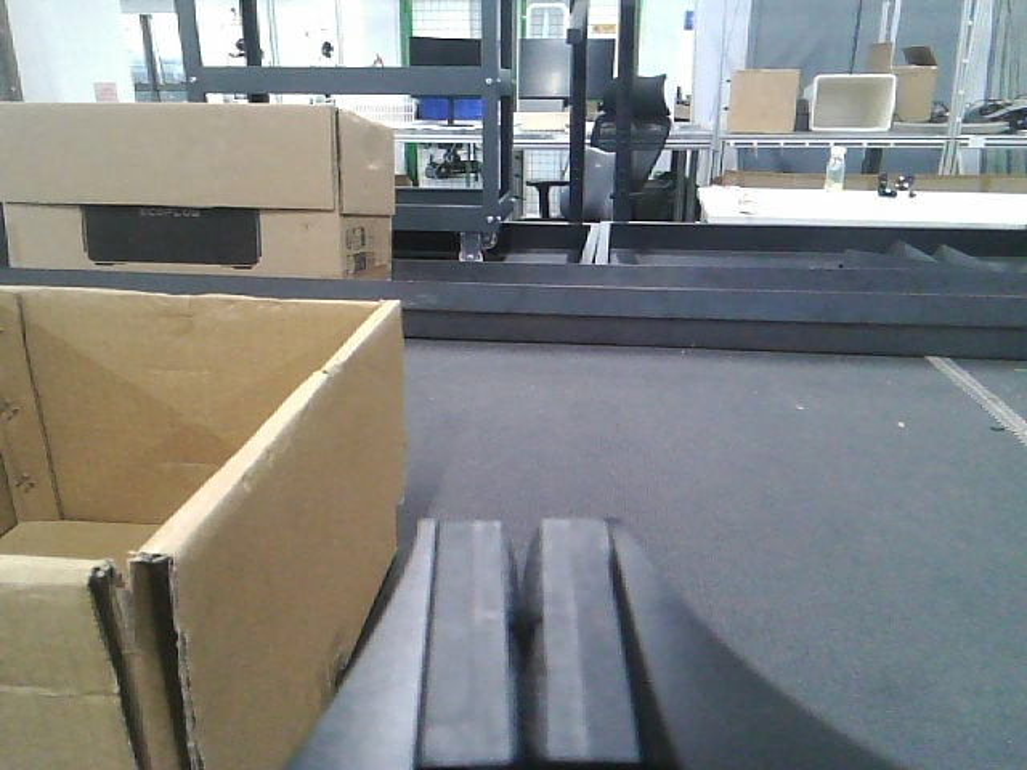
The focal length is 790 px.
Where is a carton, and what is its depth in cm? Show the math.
Pixel: (183, 188)
Endpoints: (197, 105), (197, 271)
Size in the image = 271 − 105 = 166 px
Actual size ≈ 21.6 cm
Depth = focal length × actual size ÷ size in the image = 790 × 21.6 ÷ 166 = 102.8 cm
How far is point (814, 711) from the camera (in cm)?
44.6
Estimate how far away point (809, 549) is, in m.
0.595
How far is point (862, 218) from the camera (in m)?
2.058
